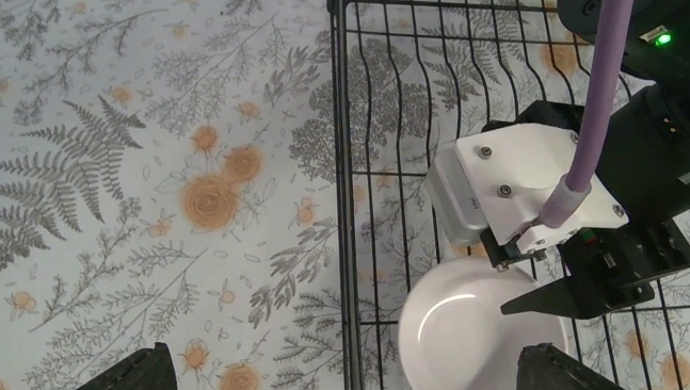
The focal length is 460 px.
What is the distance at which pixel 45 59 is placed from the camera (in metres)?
0.387

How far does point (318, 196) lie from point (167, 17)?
0.702 ft

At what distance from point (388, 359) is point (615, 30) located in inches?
11.46

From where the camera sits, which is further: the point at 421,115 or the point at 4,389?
the point at 421,115

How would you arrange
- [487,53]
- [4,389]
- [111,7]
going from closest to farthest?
[4,389], [111,7], [487,53]

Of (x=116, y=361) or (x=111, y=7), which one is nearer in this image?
(x=116, y=361)

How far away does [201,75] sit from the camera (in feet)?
1.323

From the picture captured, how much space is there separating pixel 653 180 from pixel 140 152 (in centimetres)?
35.0

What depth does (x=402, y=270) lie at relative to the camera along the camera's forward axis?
1.241ft

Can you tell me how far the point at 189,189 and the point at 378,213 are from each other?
15.6cm

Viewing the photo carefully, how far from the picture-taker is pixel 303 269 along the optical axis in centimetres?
36.7

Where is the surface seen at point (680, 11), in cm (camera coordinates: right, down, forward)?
(10.5, -5.8, 14.7)

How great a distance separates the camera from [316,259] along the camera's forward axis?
0.371 meters

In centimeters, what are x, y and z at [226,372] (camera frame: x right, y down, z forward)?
(-8.8, 13.2, 33.7)

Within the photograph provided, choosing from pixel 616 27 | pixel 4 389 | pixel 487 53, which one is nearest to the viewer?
pixel 616 27

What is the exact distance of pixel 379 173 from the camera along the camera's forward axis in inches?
15.75

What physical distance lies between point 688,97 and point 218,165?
31.2cm

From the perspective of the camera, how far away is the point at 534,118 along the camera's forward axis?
0.245 metres

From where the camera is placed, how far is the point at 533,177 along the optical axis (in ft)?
0.669

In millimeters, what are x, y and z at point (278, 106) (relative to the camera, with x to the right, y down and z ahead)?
(-58, -78, 405)

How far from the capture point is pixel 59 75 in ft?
1.261

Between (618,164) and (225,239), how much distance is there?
0.892ft

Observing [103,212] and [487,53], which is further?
[487,53]
